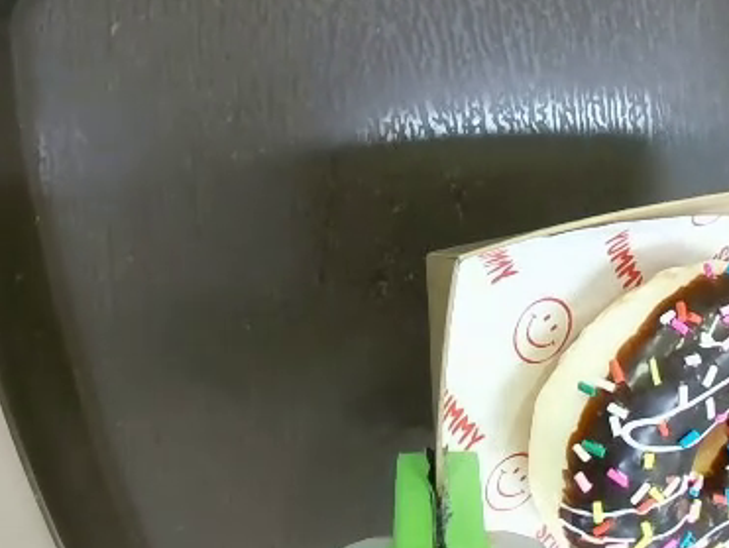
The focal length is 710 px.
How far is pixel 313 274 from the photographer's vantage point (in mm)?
229

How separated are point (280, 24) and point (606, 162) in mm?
115

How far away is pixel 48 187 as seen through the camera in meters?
0.212

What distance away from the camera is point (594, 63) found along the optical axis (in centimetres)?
21.6

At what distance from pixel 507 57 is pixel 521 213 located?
0.051m

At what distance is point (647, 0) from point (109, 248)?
194mm

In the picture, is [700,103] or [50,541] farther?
[50,541]

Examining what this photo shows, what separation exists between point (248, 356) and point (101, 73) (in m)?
0.103

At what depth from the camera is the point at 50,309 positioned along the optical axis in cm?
22.1

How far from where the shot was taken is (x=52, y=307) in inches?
8.73

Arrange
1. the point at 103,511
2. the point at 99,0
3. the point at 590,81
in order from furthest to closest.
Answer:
1. the point at 103,511
2. the point at 590,81
3. the point at 99,0

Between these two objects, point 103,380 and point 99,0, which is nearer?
point 99,0

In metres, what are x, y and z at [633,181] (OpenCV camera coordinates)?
(0.091, -0.032, 0.229)

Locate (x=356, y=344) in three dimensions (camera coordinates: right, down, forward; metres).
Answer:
(-0.003, 0.024, 0.237)

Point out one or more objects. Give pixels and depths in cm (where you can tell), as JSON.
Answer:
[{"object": "sprinkled donut", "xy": [696, 419]}, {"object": "brown tray", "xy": [230, 179], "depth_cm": 21.8}]

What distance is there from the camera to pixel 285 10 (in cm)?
20.4

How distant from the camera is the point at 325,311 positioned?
233mm

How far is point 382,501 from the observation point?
257 mm
